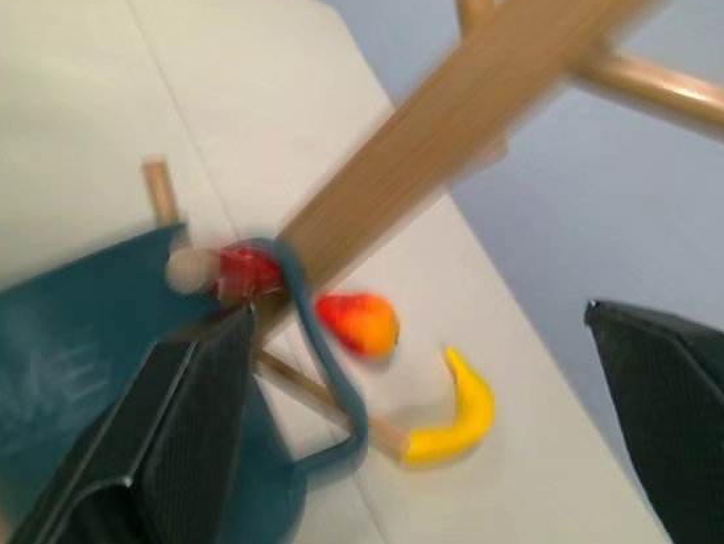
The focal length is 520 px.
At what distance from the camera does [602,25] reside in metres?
0.109

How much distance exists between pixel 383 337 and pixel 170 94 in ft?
0.941

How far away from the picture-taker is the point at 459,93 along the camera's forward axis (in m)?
0.125

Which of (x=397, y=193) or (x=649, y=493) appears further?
(x=397, y=193)

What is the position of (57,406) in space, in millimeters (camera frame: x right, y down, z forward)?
(-71, 31, 119)

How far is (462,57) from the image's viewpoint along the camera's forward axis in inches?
4.76

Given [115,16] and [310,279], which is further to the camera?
[115,16]

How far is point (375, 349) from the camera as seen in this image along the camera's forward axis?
40.4 centimetres

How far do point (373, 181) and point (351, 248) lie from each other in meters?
0.021

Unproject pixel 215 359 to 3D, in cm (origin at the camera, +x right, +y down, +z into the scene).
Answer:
(-2.3, 1.4, 8.0)

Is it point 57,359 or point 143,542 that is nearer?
point 143,542

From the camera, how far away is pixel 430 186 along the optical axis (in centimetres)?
13.8

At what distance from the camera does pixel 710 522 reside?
0.069 meters

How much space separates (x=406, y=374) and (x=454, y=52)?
0.337 meters

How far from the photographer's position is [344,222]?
0.149 metres

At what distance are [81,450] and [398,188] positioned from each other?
0.329 feet

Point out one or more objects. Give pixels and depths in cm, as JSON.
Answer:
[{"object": "red-orange fruit", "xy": [358, 324], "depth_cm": 39.7}, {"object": "banana", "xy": [475, 412], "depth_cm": 43.0}]

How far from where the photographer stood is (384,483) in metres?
0.351
